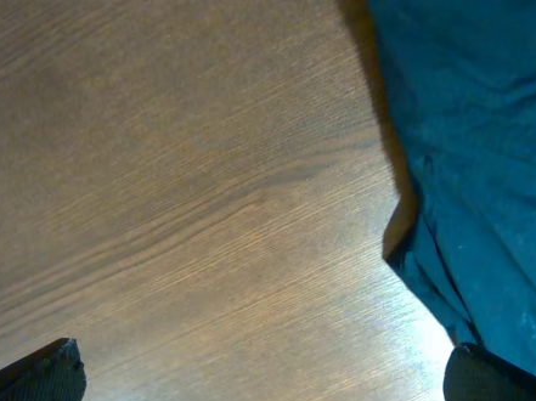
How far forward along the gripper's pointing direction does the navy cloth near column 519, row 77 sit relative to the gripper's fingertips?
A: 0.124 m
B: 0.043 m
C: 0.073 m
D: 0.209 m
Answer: D: 0.209 m
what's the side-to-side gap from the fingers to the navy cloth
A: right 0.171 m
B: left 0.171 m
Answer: A: right 0.171 m
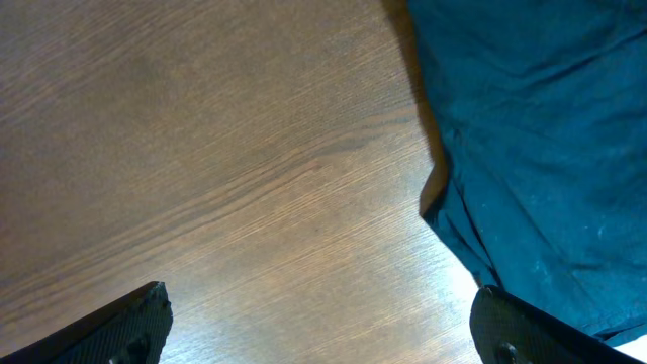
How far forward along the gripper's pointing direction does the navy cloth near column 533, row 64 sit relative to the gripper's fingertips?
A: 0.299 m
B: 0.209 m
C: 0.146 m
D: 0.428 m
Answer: B: 0.209 m
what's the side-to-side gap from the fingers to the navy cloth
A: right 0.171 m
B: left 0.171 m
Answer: A: right 0.171 m
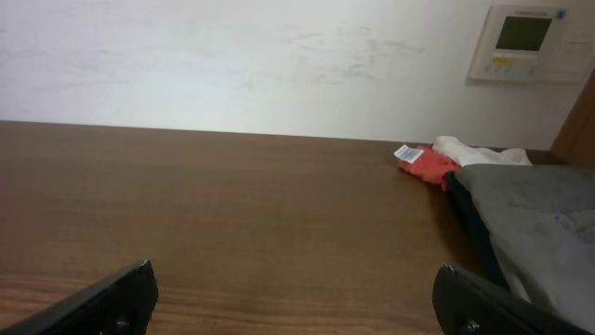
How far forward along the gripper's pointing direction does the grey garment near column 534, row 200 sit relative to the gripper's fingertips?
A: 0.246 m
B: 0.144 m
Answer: A: 0.246 m
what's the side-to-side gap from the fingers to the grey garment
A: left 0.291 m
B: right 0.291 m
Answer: B: right 0.291 m
